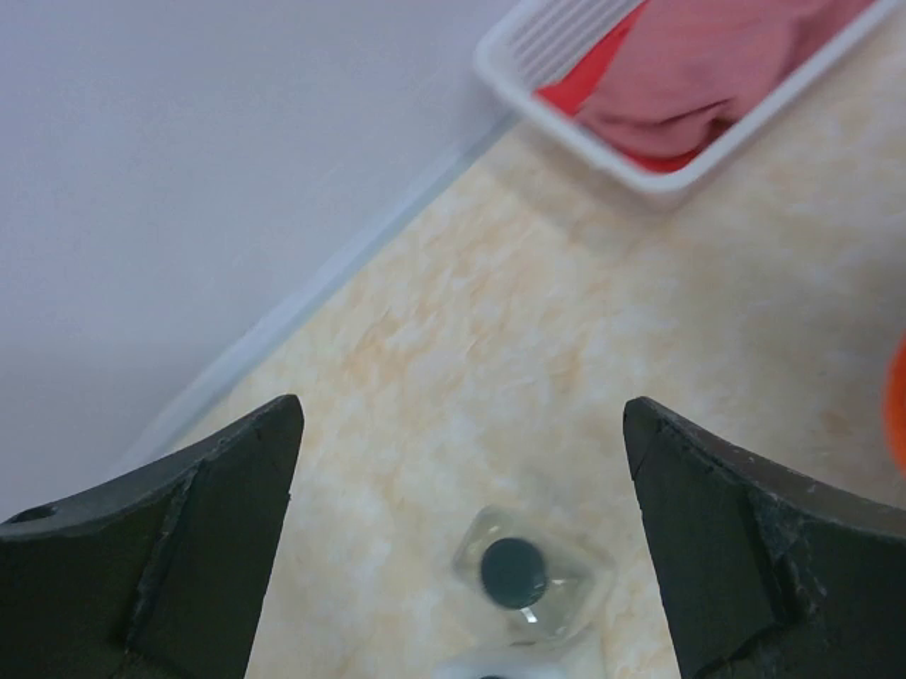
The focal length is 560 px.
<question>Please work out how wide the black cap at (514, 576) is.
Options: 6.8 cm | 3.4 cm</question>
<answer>3.4 cm</answer>
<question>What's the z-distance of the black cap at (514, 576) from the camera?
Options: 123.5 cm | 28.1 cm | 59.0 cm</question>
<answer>28.1 cm</answer>
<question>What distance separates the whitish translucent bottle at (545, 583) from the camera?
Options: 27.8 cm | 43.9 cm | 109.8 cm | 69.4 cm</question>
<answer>27.8 cm</answer>
